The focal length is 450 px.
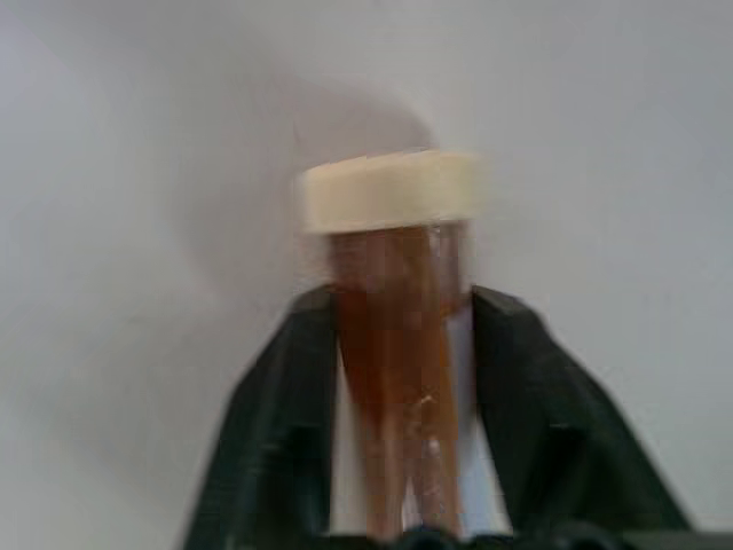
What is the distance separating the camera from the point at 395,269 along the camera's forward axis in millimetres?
86

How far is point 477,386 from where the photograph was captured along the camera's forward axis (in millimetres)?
94

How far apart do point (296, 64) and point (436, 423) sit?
81 mm

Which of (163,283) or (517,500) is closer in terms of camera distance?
(517,500)

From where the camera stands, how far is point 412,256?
0.086 meters

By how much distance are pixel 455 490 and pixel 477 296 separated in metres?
0.042

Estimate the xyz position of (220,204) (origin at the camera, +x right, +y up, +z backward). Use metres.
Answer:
(-0.032, 0.016, -0.099)

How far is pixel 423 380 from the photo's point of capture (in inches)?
3.54

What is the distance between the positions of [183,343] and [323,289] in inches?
1.43

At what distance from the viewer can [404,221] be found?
0.083m

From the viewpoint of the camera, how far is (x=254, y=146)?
0.318 feet

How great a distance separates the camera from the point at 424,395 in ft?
0.298

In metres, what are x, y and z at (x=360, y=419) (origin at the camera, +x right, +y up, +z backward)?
(-0.001, -0.031, -0.097)

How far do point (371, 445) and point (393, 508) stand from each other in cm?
1.5

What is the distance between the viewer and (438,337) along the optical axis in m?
0.089

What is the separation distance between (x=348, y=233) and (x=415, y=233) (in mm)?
13

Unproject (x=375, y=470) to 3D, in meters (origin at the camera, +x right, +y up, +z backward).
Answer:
(0.002, -0.042, -0.098)

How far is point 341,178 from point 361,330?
3.0cm

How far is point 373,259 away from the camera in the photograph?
0.087 metres
